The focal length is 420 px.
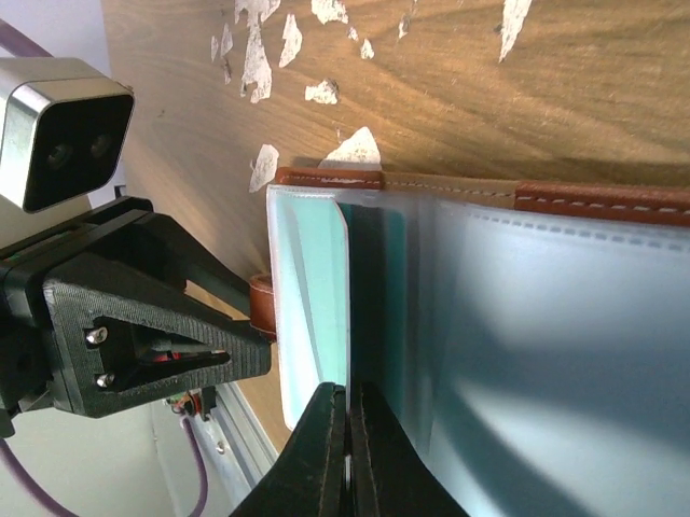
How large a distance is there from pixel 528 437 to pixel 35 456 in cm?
93.7

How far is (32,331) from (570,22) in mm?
180

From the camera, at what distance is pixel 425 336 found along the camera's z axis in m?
0.099

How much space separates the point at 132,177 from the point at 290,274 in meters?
0.430

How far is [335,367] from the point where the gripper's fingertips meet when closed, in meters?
0.026

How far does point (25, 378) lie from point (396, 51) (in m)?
0.166

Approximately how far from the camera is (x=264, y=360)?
0.522 feet

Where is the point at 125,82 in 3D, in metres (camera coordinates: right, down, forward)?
(-0.222, -0.179, 0.419)

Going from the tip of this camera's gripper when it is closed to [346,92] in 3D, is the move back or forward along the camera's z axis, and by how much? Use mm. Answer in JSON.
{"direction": "forward", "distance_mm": 27}

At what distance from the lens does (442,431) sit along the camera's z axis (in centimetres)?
9.9

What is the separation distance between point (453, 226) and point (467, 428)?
44 millimetres

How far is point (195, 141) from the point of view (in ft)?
0.838

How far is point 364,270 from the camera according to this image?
110mm

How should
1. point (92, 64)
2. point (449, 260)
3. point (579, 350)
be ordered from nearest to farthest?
point (579, 350) → point (449, 260) → point (92, 64)

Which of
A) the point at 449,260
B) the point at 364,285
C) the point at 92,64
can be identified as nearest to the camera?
the point at 449,260

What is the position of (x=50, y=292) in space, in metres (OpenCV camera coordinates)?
(-0.099, 0.011, 0.139)

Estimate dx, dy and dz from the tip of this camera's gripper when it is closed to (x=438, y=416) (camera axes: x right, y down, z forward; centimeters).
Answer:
(2.1, 0.4, 0.4)

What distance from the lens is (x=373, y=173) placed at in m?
0.114

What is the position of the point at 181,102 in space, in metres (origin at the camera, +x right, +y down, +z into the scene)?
(-0.104, -0.100, 0.265)

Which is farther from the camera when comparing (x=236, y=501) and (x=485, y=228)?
(x=236, y=501)

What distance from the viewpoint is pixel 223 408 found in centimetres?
31.9

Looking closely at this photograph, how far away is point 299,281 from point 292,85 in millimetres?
70

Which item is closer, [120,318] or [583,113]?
[583,113]

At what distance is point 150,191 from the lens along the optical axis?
15.98 inches

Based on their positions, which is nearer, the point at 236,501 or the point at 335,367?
the point at 335,367

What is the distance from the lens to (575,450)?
0.072 metres

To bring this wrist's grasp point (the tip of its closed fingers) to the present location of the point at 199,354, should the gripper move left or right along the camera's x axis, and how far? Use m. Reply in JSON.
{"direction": "left", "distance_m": 0.063}
